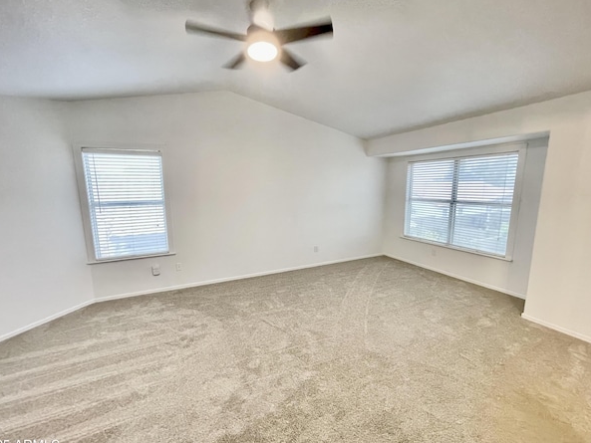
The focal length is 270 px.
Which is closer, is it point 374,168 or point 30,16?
point 30,16

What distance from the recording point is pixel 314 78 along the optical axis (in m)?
3.20

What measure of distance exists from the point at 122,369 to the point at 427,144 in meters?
4.57

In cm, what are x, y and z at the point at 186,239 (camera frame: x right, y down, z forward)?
(-156, 26, 395)

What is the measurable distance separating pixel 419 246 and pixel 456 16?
379cm

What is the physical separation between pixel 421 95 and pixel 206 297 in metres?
3.63

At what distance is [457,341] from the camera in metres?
2.57

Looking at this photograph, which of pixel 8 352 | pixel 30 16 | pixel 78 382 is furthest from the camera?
pixel 8 352

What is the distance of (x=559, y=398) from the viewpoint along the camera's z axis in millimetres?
1899

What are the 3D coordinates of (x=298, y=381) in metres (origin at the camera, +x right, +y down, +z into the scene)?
(0.02, 1.23, 2.08)

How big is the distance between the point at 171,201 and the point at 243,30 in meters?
2.32

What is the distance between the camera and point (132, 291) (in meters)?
3.71

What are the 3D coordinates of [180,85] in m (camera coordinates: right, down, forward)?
(-1.41, -1.67, 3.43)

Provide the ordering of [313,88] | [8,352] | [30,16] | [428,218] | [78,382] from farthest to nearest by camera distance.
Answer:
[428,218] > [313,88] > [8,352] > [78,382] > [30,16]

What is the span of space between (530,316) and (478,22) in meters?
2.98

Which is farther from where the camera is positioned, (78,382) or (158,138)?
(158,138)

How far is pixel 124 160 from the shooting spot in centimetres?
351

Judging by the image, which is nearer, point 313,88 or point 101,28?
point 101,28

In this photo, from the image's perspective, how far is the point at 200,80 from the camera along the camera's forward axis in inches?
134

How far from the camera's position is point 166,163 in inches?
146

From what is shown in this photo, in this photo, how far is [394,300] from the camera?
3.52 metres

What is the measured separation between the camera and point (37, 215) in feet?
9.79

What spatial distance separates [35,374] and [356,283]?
359cm
